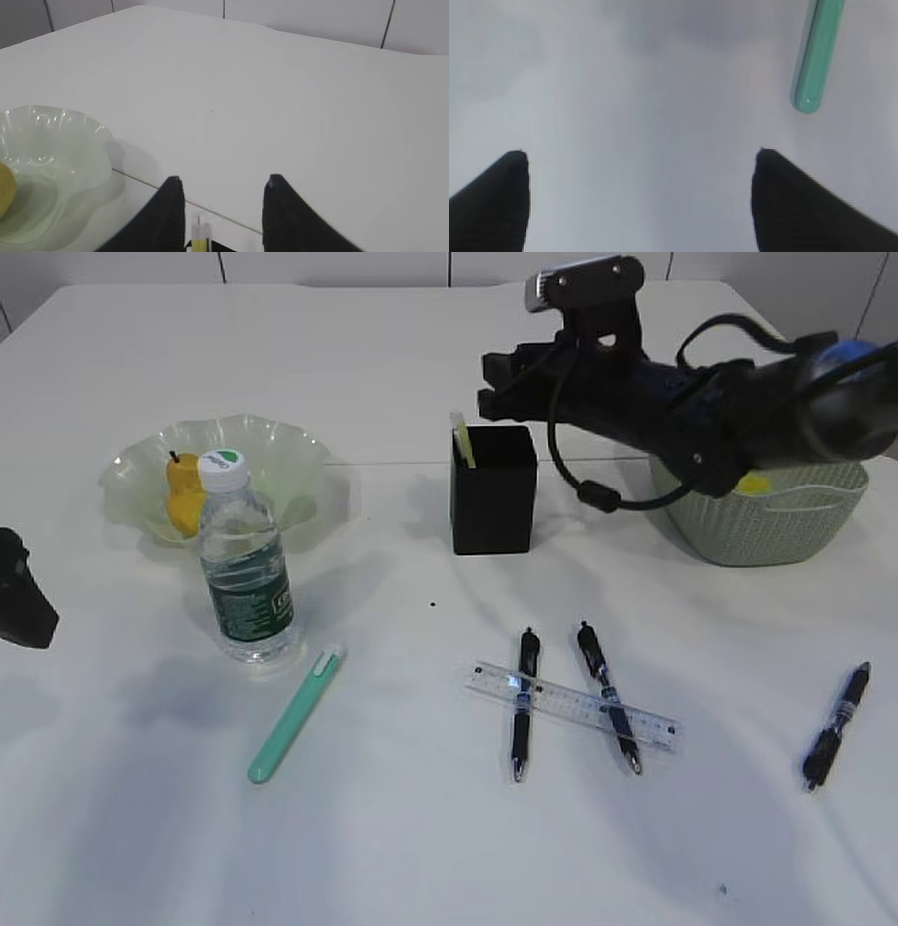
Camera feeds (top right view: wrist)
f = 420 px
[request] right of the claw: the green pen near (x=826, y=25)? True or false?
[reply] true
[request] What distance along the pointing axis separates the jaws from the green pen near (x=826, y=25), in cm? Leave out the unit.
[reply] 16.3
